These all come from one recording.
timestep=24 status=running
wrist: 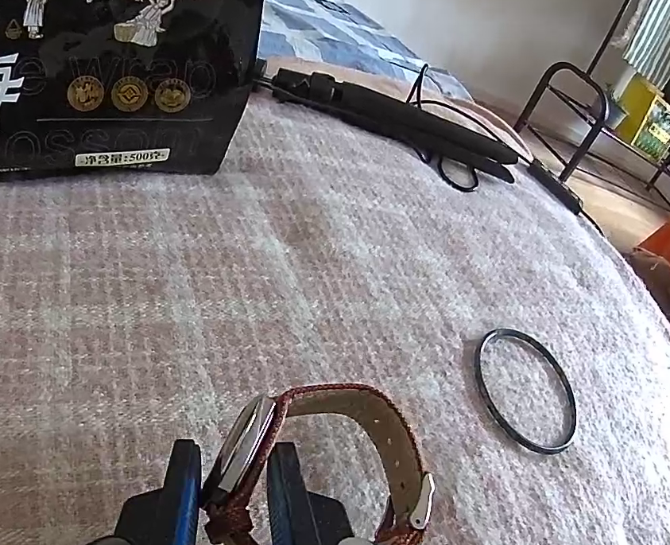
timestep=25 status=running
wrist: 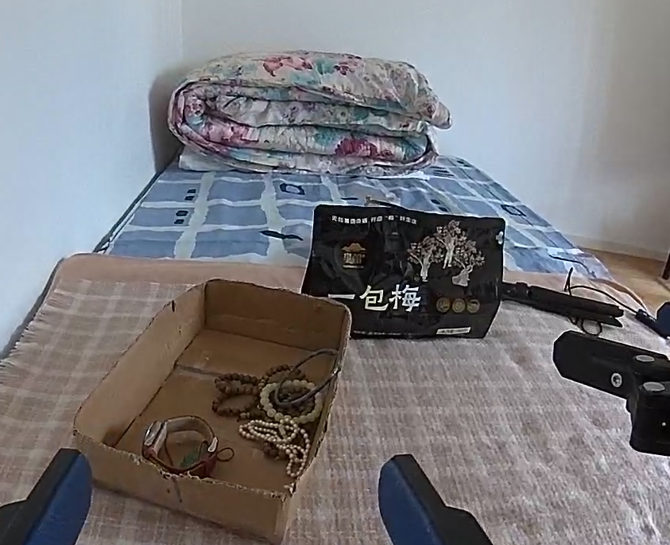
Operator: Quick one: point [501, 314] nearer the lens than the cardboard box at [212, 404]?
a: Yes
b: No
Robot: b
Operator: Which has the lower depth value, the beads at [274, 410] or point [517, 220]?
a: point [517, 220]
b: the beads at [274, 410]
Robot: b
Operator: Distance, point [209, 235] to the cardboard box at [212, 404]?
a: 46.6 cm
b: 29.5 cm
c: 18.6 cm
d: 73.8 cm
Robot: a
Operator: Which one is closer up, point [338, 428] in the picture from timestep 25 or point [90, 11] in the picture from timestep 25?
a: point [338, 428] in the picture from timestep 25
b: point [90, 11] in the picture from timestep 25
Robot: a
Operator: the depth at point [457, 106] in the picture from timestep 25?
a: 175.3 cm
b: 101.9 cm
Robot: a
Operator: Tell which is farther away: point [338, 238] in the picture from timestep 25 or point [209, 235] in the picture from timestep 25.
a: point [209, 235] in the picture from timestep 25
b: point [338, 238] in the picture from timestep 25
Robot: a
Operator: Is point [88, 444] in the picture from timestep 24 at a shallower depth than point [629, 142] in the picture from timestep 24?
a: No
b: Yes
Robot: b
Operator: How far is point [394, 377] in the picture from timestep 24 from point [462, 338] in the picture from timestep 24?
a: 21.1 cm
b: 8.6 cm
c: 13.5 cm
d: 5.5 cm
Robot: d
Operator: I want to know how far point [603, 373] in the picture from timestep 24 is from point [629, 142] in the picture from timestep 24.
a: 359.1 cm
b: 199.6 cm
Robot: b
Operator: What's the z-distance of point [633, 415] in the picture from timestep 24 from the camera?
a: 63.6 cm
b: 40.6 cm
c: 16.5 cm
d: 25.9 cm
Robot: d
